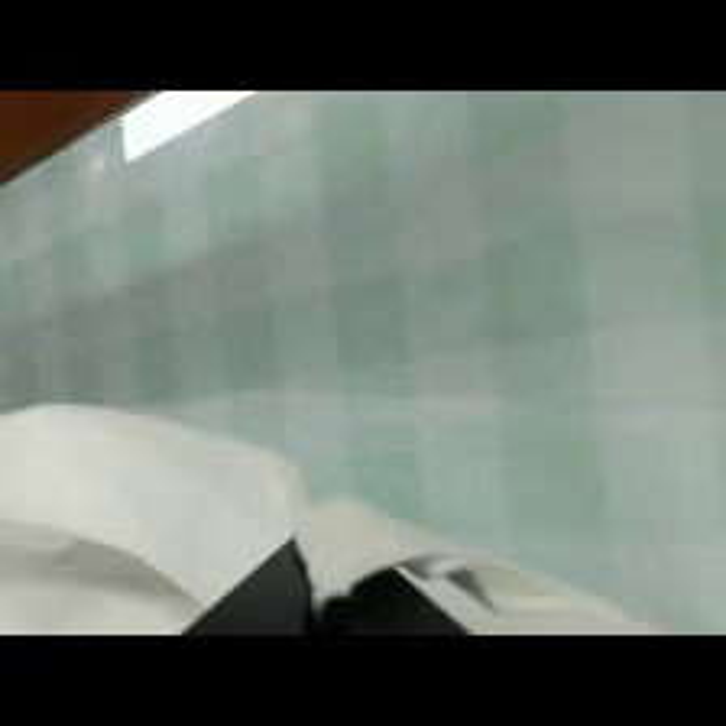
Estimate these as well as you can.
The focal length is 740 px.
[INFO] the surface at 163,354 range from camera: 438 mm
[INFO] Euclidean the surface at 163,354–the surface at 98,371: 64 mm
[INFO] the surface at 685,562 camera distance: 267 mm
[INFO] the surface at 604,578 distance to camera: 286 mm
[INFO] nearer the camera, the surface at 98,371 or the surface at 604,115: The surface at 604,115
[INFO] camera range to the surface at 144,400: 453 mm
